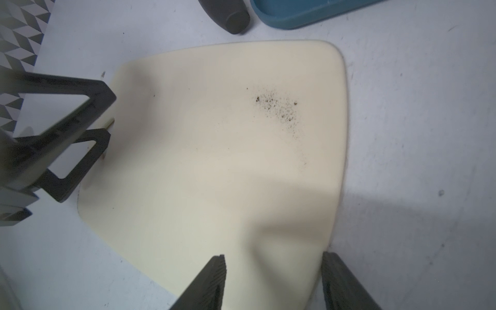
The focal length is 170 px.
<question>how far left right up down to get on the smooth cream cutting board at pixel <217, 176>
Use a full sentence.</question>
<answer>Aligning the claw with the smooth cream cutting board at pixel <217, 176> in the gripper frame takes 3.0 cm left and 1.7 cm up.</answer>
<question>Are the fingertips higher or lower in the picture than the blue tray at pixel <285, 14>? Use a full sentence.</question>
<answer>The fingertips are lower in the picture.</answer>
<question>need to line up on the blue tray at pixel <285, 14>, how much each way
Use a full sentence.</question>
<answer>The planar move that aligns the end effector with the blue tray at pixel <285, 14> is 1.9 cm right and 11.8 cm up.</answer>
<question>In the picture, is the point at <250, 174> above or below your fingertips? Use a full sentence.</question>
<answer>In the picture, the point at <250, 174> is above the fingertips.</answer>
